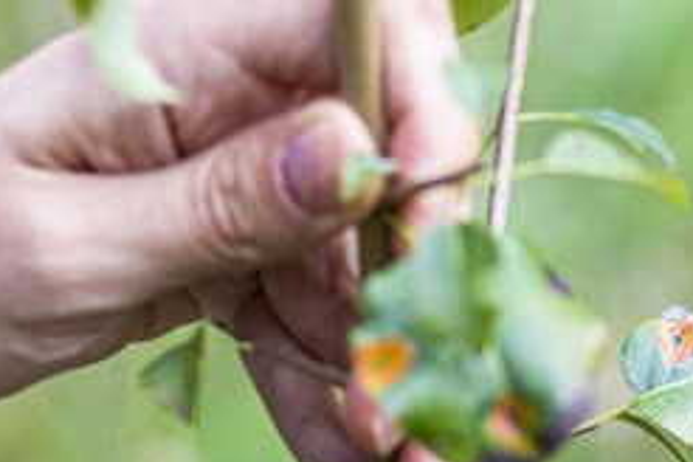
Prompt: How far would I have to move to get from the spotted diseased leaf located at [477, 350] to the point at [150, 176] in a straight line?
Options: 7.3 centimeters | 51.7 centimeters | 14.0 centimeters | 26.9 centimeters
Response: 14.0 centimeters

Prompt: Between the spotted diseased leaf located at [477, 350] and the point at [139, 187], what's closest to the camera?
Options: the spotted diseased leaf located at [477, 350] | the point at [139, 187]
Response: the spotted diseased leaf located at [477, 350]

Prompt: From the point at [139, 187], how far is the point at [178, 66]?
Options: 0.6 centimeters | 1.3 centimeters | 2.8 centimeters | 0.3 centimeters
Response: 2.8 centimeters

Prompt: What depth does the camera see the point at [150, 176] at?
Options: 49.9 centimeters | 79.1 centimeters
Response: 79.1 centimeters

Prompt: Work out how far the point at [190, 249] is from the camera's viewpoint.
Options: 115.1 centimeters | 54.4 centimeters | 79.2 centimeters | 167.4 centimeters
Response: 79.2 centimeters

